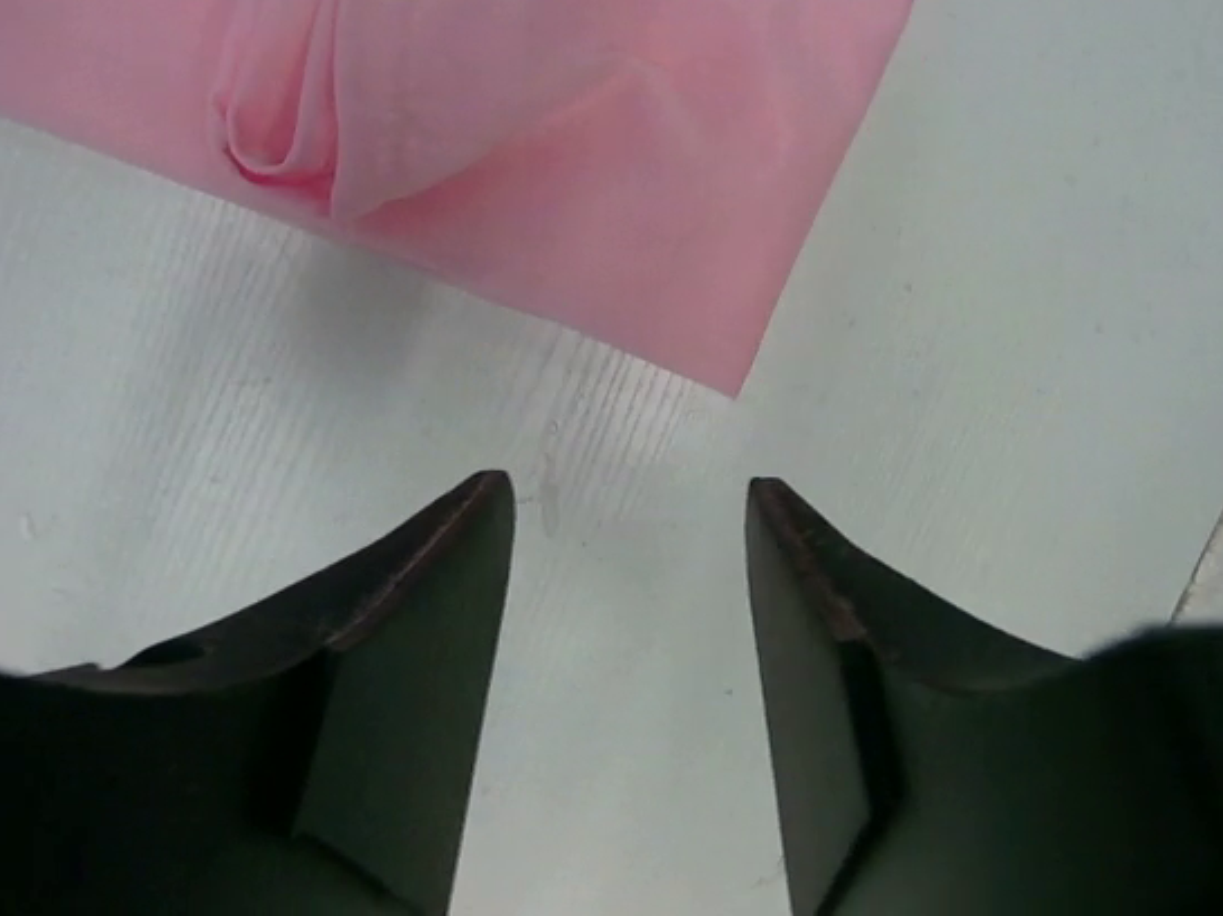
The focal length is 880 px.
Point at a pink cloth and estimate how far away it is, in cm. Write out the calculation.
Pixel: (567, 75)
Edge pixels: (5, 116), (861, 116)
Span in the image = 861 − 5 = 856 px
Actual span ≈ 24.7 cm
Distance = focal length × actual span / span in the image = 880 × 24.7 / 856 = 25.4 cm
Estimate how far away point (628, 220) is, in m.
0.276
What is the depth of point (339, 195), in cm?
22.8
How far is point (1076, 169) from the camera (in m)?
0.323
